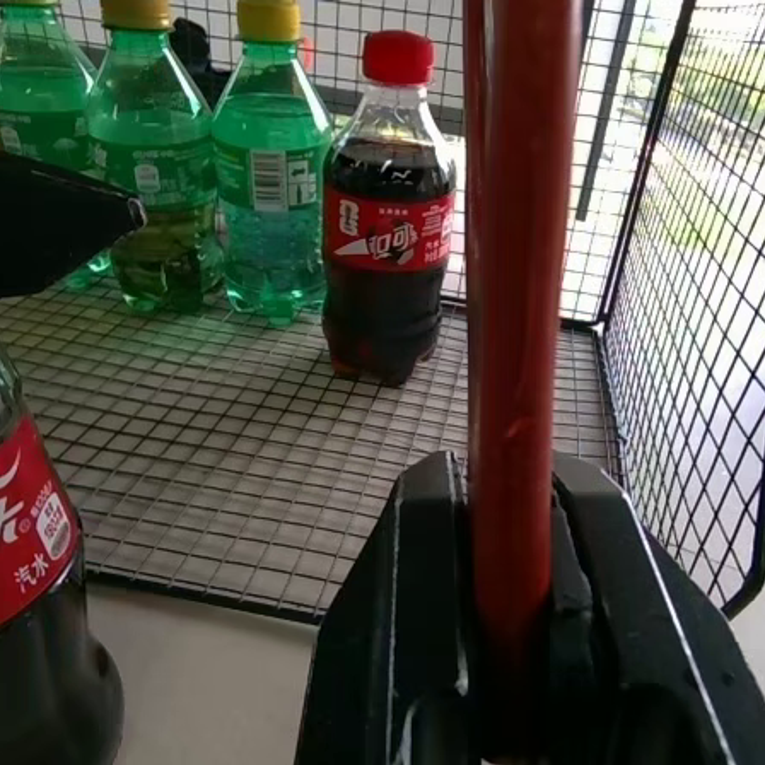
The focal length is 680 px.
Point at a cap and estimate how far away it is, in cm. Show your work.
Location: (398, 58)
Edges: (362, 58), (432, 58)
Apparent size = 432 - 362 = 70 px
Physical size ≈ 2.8 cm
Depth = focal length × physical size / apparent size = 680 × 2.8 / 70 = 27.2 cm
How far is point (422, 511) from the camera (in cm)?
7.4
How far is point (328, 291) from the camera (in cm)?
30.9
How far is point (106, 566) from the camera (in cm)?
22.1
